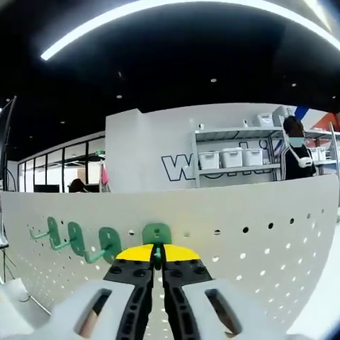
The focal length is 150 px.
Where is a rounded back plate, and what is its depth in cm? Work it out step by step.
Location: (156, 234)
Edge pixels: (141, 233), (171, 232)
Size in the image = √((171 - 141)² + (233 - 232)²) = 30 px
Physical size ≈ 2.5 cm
Depth = focal length · physical size / size in the image = 150 · 2.5 / 30 = 12.5 cm
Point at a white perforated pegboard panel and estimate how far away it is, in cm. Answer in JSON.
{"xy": [260, 242], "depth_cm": 9.9}
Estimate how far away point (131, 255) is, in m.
0.087
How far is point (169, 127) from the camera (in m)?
2.669
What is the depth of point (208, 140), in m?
2.363
